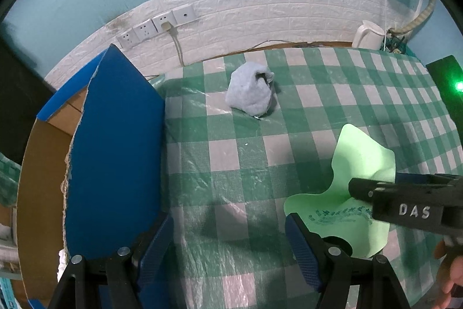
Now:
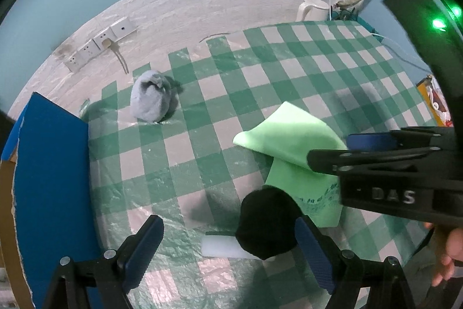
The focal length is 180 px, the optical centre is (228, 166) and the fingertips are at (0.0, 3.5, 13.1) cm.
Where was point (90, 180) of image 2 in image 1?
[165, 163]
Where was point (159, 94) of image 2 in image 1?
[269, 90]
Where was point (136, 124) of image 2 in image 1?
[230, 113]
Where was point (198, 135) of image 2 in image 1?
[298, 140]
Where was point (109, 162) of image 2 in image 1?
[194, 147]
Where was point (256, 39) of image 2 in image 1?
[344, 59]
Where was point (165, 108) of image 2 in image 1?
[269, 105]
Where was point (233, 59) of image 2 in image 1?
[326, 73]
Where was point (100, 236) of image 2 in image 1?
[173, 230]
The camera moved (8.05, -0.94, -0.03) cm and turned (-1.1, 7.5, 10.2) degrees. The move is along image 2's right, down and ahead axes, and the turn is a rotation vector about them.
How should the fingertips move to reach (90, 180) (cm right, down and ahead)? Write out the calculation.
In image 1: (165, 163)
Lens distortion: too large to triangulate
Depth by eye ≈ 17.5 cm
Right of the camera ≈ -17.0 cm
Down from the camera ≈ 1.7 cm
From the fingertips = (right, down, depth) - fingertips = (-17.0, 1.7, 17.5) - (0.0, 3.5, 13.1) = (-17.0, -1.8, 4.4) cm
Would the fingertips close on that exact spot? no
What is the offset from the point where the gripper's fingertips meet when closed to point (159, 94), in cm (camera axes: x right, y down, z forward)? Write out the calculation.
In image 1: (269, 90)
Lens distortion: too large to triangulate
Depth by eye ≈ 17.8 cm
Right of the camera ≈ -7.6 cm
Down from the camera ≈ -8.0 cm
From the fingertips = (right, down, depth) - fingertips = (-7.6, -8.0, 17.8) - (0.0, 3.5, 13.1) = (-7.6, -11.5, 4.7) cm
Would the fingertips close on that exact spot? no
